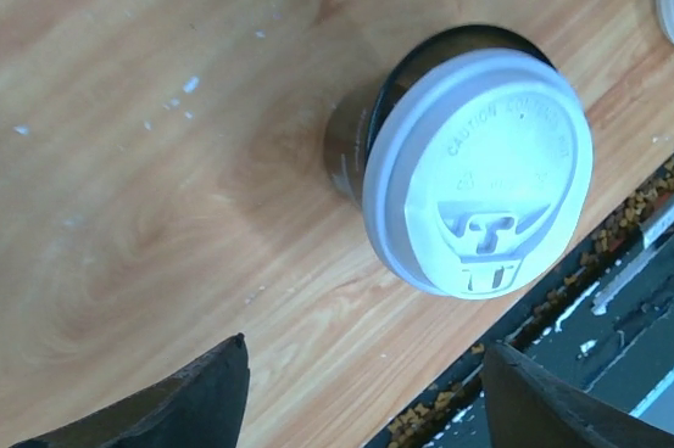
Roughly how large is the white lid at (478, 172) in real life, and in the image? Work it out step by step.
Actual span ≈ 8.4 cm
Edge pixels: (438, 294), (519, 51)
Span in the image = √((519 - 438)² + (294 - 51)²) = 256 px
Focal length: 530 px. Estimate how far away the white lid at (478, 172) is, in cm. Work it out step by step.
Depth = focal length · actual span / span in the image = 530 · 8.4 / 256 = 17.4 cm
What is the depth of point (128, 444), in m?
0.08
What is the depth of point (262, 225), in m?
0.26
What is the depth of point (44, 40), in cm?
20.7
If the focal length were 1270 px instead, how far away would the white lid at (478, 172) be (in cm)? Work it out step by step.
Depth = focal length · actual span / span in the image = 1270 · 8.4 / 256 = 41.7 cm
